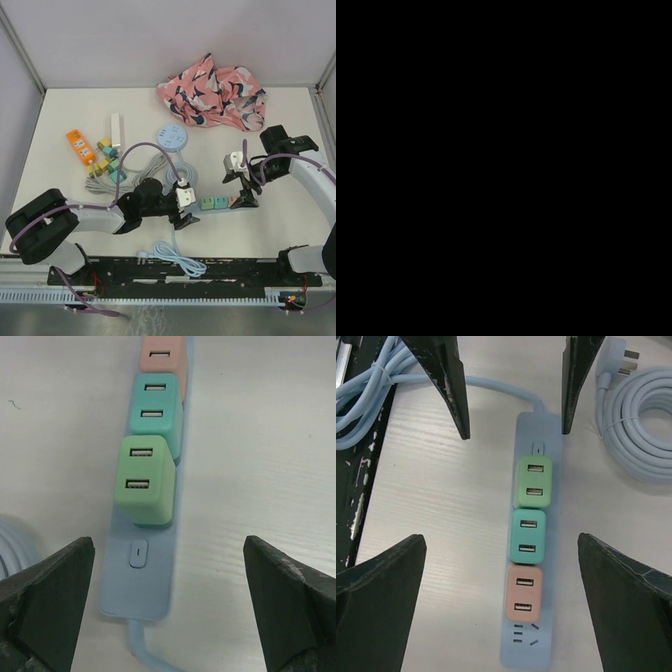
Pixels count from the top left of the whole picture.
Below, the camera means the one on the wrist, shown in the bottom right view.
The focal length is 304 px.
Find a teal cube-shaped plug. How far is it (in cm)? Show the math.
Pixel: (527, 536)
Opposite edges: (526, 563), (529, 509)
Size in pixels = √((529 - 526)² + (563 - 509)²) = 54 px
Actual size ≈ 4.0 cm
Depth = focal length · actual size / size in pixels = 304 · 4.0 / 54 = 22.5 cm
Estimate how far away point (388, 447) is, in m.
0.308
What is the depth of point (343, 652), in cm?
7.4
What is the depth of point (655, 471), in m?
0.265
